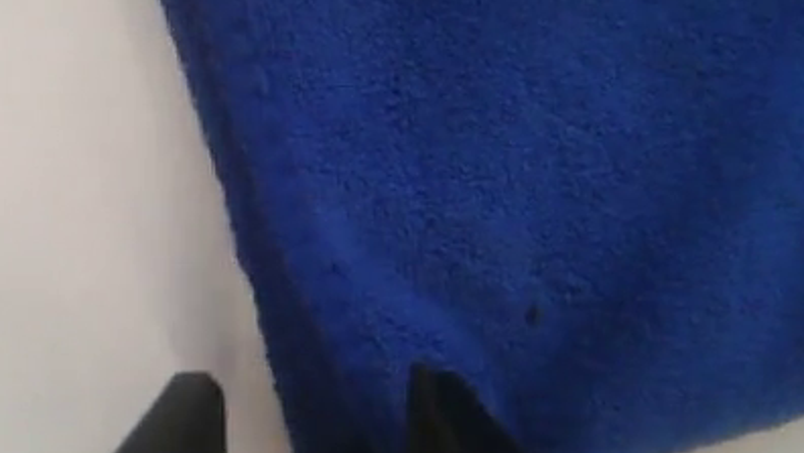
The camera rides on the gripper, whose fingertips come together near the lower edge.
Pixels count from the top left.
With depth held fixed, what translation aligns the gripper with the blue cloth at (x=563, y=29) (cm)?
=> right by 3.3 cm; up by 4.4 cm
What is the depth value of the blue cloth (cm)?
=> 13.3 cm
